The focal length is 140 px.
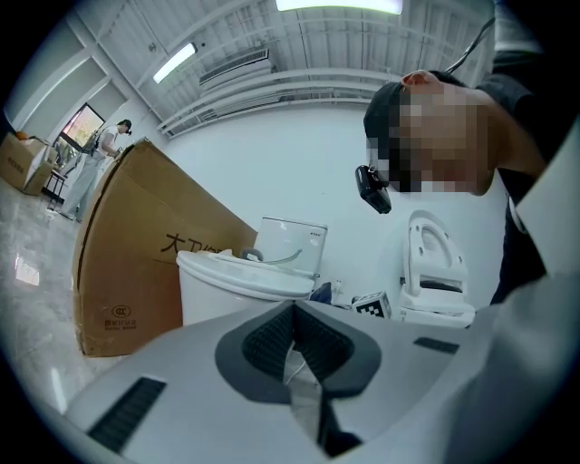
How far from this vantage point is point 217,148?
148.6cm

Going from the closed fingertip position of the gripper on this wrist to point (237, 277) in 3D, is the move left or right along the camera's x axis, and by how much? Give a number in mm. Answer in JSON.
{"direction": "left", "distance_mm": 91}

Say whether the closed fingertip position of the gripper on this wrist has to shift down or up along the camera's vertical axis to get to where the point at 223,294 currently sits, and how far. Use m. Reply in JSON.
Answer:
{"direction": "down", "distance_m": 0.044}

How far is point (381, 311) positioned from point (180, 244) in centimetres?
60.3

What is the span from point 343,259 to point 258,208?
696mm

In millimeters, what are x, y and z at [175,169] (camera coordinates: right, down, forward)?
(-352, -196, 320)

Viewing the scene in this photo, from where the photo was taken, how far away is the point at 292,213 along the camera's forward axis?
948 mm

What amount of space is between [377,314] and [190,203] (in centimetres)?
61.7

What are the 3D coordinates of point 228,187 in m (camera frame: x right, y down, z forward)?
(-0.579, -0.430, 1.172)

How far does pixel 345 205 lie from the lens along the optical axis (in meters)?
0.890

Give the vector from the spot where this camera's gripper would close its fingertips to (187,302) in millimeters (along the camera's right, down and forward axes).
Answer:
(-217, 86, 109)

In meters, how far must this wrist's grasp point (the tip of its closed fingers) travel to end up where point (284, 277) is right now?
0.380

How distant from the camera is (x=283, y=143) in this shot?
123.2 centimetres

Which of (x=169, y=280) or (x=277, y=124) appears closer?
(x=169, y=280)

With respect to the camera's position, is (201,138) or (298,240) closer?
(298,240)

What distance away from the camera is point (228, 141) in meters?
1.479

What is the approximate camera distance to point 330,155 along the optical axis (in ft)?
3.491

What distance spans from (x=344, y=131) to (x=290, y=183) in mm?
845

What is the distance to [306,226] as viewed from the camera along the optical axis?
66.2 cm

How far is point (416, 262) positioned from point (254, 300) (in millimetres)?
732

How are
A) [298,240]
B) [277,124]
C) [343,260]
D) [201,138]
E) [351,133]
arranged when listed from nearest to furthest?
[298,240] → [343,260] → [351,133] → [277,124] → [201,138]

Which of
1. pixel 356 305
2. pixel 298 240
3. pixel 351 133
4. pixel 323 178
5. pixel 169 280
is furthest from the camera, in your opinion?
pixel 351 133

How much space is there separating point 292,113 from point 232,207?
57.68 inches

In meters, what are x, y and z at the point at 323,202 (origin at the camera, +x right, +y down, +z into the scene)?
(0.223, -0.215, 0.929)

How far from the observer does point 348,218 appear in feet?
2.805

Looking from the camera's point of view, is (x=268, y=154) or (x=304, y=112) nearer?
(x=268, y=154)

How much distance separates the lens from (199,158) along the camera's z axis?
151.6 cm
